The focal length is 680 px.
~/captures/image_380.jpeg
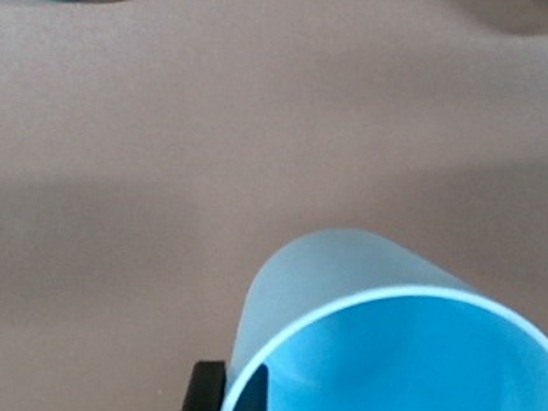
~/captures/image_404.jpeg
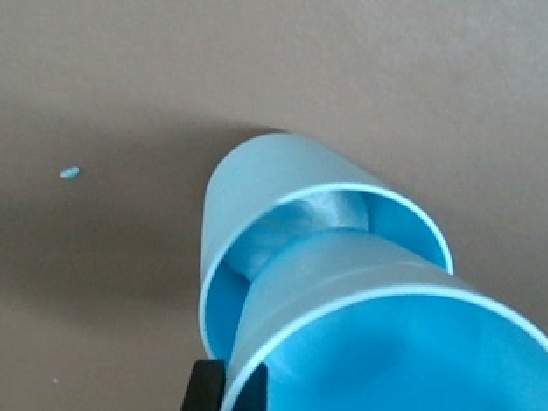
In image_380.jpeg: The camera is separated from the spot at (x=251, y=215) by 36.2 cm.
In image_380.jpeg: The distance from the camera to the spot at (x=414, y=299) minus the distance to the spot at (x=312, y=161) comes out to -13.3 cm.
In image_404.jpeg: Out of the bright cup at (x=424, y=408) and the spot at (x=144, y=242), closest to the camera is the bright cup at (x=424, y=408).
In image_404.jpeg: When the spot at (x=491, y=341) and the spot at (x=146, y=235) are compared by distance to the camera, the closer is the spot at (x=491, y=341).
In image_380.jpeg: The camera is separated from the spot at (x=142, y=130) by 34.9 cm.
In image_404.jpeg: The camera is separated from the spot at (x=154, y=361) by 28.6 cm.
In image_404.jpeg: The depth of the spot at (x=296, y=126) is 26.5 cm.
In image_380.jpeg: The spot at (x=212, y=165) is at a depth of 35.4 cm.
